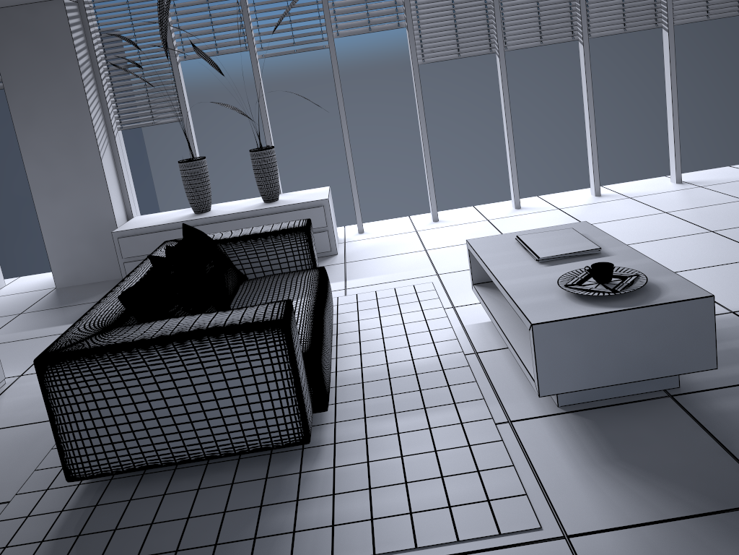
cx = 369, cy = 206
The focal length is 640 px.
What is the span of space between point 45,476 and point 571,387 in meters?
2.02

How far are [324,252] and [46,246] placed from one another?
89.8 inches

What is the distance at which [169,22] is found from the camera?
5.15 metres

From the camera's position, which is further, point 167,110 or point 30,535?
point 167,110

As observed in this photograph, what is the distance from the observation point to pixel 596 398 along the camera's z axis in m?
2.39

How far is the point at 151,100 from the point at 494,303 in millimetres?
3599

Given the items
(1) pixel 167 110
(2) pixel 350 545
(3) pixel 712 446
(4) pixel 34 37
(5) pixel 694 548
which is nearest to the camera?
(5) pixel 694 548

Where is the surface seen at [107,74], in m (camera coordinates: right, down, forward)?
(-2.18, -1.10, 5.30)

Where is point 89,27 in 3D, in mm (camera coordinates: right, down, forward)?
(-2245, -1440, 5107)

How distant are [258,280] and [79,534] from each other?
5.34ft

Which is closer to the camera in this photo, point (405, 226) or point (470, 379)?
point (470, 379)

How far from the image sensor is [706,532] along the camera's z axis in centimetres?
169

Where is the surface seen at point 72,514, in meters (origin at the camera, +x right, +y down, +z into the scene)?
(-1.02, 1.06, 2.18)

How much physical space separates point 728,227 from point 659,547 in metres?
3.05

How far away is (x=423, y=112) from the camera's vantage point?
5.34 m

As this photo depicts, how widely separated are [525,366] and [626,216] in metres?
2.77

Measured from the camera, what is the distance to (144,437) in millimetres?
2238

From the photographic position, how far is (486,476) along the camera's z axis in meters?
2.05

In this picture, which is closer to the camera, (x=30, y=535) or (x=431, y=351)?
(x=30, y=535)

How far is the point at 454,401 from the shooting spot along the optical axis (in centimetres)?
254

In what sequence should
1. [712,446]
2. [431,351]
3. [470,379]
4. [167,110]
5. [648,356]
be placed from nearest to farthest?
[712,446]
[648,356]
[470,379]
[431,351]
[167,110]

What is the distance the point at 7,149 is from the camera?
12.1 m

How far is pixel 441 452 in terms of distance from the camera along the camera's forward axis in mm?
2221
